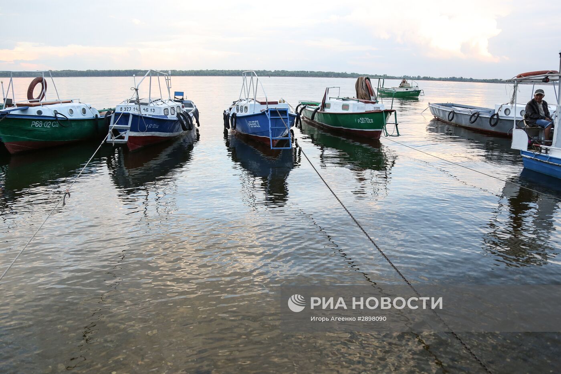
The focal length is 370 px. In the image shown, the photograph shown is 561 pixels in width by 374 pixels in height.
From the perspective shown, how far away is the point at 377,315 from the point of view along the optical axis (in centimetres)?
632

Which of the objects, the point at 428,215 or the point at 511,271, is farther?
the point at 428,215

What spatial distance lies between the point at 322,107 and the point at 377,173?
1495cm

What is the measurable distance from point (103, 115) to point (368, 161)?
58.4 feet

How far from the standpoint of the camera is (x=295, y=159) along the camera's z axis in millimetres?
19625

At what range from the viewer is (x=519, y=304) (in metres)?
6.61

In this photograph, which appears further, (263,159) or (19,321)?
(263,159)

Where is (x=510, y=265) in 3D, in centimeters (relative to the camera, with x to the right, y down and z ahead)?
(496, 169, 806)

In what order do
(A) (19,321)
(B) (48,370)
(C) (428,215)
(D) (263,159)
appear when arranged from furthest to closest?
(D) (263,159)
(C) (428,215)
(A) (19,321)
(B) (48,370)

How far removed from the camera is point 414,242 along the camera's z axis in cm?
916

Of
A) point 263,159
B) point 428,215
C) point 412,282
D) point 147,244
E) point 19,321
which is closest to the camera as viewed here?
point 19,321

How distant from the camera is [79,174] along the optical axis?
14258 mm

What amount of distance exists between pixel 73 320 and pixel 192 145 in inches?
744

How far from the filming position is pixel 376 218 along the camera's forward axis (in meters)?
10.8

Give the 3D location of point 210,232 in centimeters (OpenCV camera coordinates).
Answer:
(-181, 119, 973)

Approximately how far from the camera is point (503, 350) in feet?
18.0

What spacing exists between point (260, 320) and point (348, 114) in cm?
2185

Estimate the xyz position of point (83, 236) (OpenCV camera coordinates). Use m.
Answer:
(-4.95, 1.25, 9.41)

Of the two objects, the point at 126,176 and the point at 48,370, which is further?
the point at 126,176

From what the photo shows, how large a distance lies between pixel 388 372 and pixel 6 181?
1586 cm

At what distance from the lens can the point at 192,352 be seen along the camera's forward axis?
17.5 feet

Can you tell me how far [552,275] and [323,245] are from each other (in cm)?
473

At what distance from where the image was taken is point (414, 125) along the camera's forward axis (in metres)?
34.9
